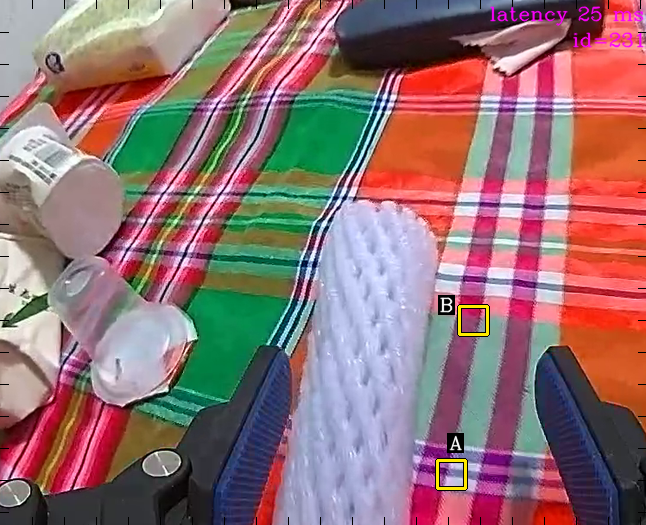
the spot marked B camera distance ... 16 centimetres
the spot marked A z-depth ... 13 centimetres
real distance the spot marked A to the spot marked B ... 5 centimetres
